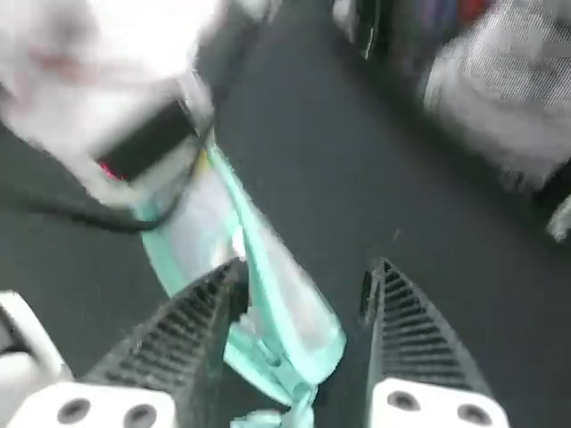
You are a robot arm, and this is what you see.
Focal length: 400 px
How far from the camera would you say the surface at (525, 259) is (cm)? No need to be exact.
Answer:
42
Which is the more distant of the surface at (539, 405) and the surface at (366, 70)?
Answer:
surface at (366, 70)
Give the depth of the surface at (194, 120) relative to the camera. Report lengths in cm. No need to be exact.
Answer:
15
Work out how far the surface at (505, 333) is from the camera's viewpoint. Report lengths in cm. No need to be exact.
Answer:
36
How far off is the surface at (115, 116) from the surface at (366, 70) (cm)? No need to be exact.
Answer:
52
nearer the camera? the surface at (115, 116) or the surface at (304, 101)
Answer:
surface at (115, 116)
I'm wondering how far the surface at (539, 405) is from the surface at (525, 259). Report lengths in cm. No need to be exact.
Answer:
15
